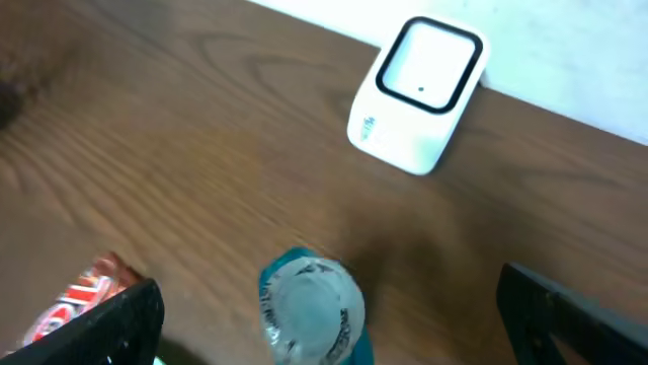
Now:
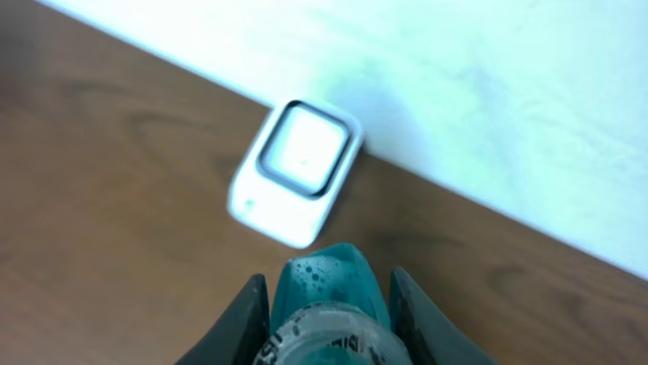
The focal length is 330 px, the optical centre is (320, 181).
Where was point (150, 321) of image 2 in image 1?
[273, 234]
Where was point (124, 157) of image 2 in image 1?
[244, 93]
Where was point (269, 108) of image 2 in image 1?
[379, 48]
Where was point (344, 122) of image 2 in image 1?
[473, 34]
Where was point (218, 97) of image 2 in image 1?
[327, 39]
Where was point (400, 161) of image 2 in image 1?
[532, 88]
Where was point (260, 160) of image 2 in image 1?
[379, 79]
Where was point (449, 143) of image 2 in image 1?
[606, 51]
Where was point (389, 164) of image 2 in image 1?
[514, 100]
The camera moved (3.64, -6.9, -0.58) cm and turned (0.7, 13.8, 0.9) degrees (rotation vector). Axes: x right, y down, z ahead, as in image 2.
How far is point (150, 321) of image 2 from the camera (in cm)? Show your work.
In image 1: (273, 234)
Lens distortion: small
With the camera's turn undone = (273, 234) rotated by (-0.7, -13.8, -0.9) degrees = (188, 243)
Shift in y = 243 − 321 = -78 px
Pixels from centre = 243 − 181 = 62 px
Depth = (focal length × move down − pixels from centre × move ahead) / shift = (330 × (-6.9) − 62 × (-0.58)) / (-78) = (-2277 − (-35.96)) / (-78) = -2241.04 / (-78) = 28.7 cm
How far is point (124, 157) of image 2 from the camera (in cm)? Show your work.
In image 1: (244, 93)
Lens distortion: small
With the camera's turn undone = (244, 93) rotated by (-0.7, -13.8, -0.9) degrees = (152, 91)
Shift in y = 91 − 157 = -66 px
Pixels from centre = 91 − 181 = -90 px
Depth = (focal length × move down − pixels from centre × move ahead) / shift = (330 × (-6.9) − (-90) × (-0.58)) / (-66) = (-2277 − 52.2) / (-66) = -2329.2 / (-66) = 35.3 cm
